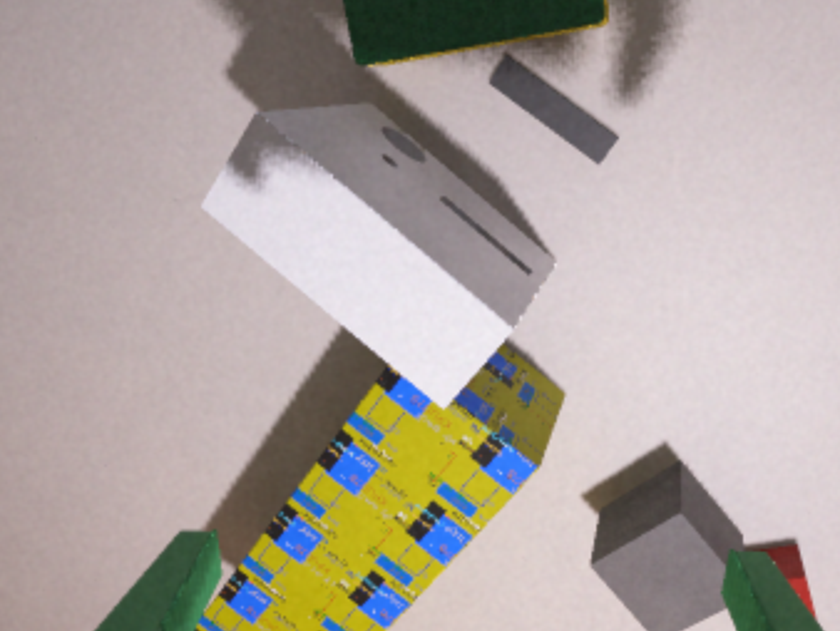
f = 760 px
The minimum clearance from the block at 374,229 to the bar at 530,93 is 4 cm.
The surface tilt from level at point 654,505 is 90°.
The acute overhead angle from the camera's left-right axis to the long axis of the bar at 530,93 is 32°.
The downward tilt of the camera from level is 65°.
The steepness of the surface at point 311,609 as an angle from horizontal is 0°.
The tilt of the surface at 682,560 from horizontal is 0°.
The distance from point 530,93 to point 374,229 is 12 cm.
